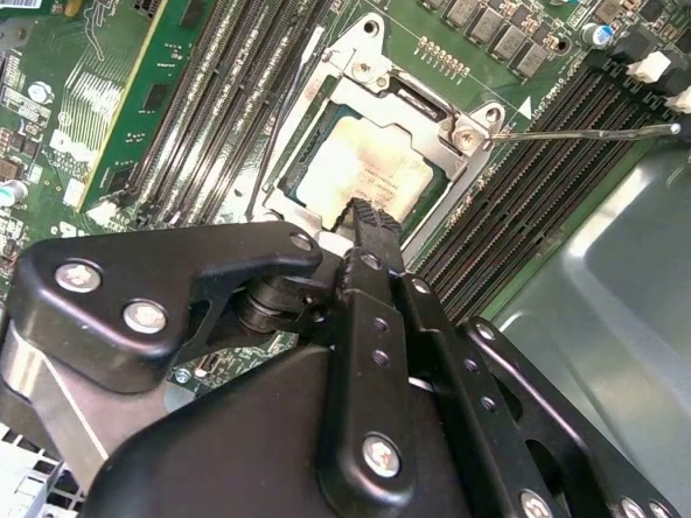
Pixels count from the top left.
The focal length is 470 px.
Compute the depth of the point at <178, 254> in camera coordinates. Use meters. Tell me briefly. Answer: Seen from the camera, the point at <178, 254> lies at a depth of 0.085 metres.
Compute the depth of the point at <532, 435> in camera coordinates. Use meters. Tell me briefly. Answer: Seen from the camera, the point at <532, 435> lies at a depth of 0.100 metres.
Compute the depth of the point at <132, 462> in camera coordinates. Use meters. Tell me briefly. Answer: Seen from the camera, the point at <132, 462> lies at a depth of 0.053 metres.
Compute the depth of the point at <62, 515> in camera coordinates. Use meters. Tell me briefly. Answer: Seen from the camera, the point at <62, 515> lies at a depth of 0.215 metres.
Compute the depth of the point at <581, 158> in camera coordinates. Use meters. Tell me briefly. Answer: Seen from the camera, the point at <581, 158> lies at a depth of 0.184 metres.
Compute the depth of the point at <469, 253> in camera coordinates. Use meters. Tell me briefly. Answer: Seen from the camera, the point at <469, 253> lies at a depth of 0.203 metres.
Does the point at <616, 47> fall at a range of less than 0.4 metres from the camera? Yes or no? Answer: yes
